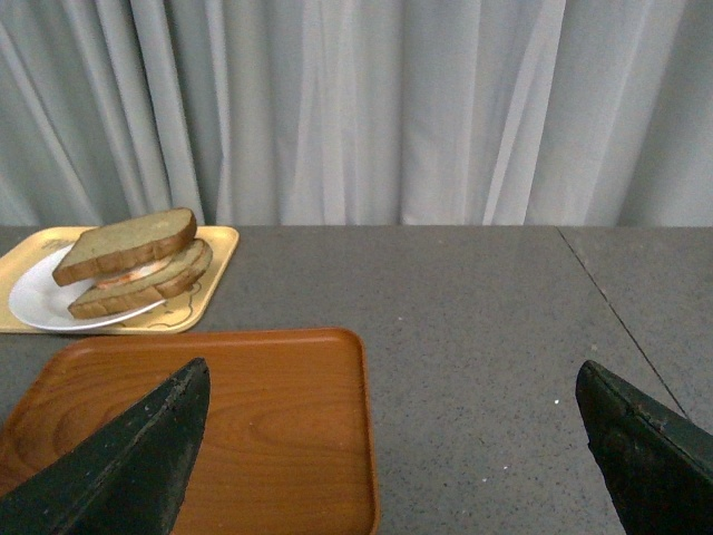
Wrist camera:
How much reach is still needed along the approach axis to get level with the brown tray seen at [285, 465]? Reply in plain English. The fingertips would come level with the brown tray seen at [285, 465] after a forward move of 14.7 centimeters.
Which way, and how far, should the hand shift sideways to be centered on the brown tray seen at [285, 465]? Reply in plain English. Compared with the fingertips, the brown tray seen at [285, 465] sits off to the side by 6.4 centimeters to the left.
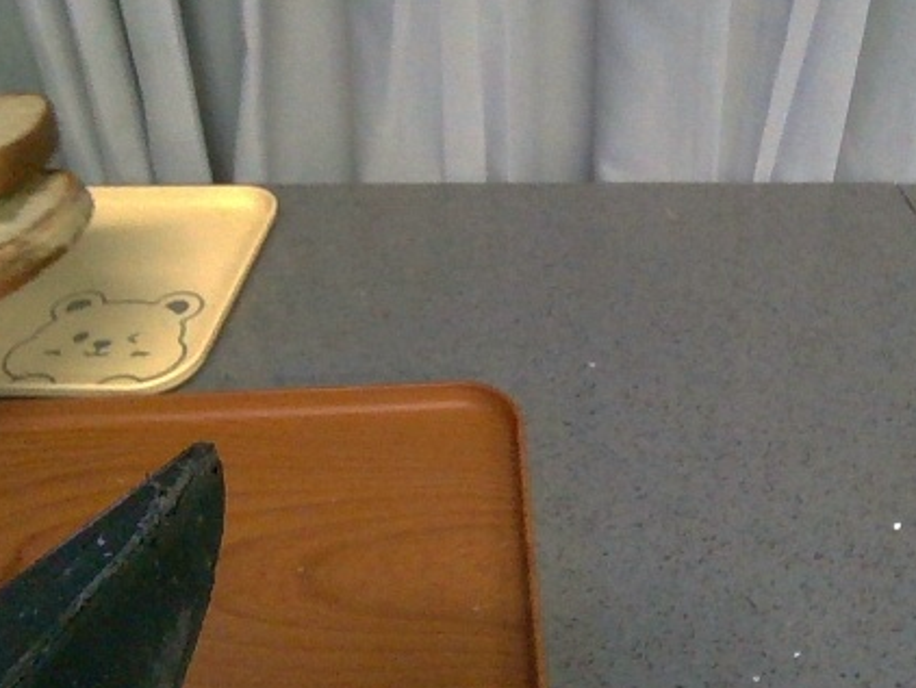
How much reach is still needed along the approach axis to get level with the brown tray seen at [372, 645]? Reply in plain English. The fingertips would come level with the brown tray seen at [372, 645] after a forward move of 15.0 centimeters.
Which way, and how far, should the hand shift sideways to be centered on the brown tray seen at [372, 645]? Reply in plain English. Compared with the fingertips, the brown tray seen at [372, 645] sits off to the side by 6.4 centimeters to the left.
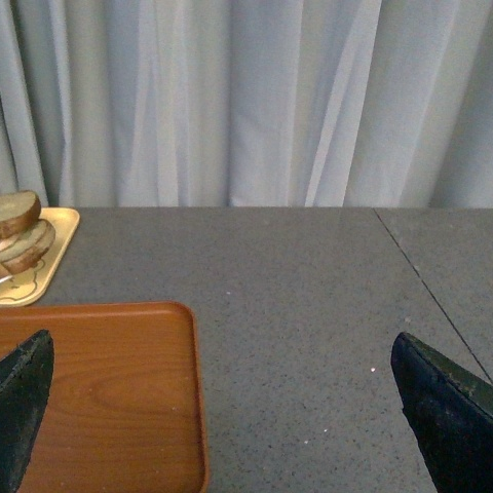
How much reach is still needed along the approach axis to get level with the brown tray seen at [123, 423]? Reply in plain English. The fingertips would come level with the brown tray seen at [123, 423] after a forward move of 15.2 centimeters.
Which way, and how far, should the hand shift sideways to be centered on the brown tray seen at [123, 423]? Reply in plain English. Compared with the fingertips, the brown tray seen at [123, 423] sits off to the side by 6.4 centimeters to the left.
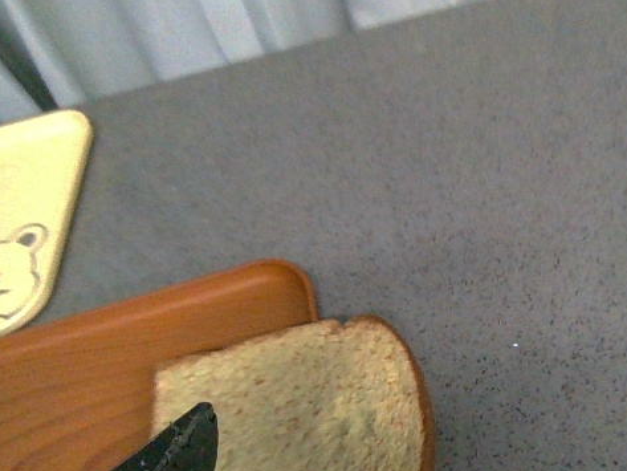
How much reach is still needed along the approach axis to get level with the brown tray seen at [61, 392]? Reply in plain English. The fingertips would come level with the brown tray after a forward move of 16.8 centimeters.
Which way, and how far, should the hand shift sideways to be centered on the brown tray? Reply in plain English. Compared with the fingertips, the brown tray sits off to the side by 20.7 centimeters to the left.
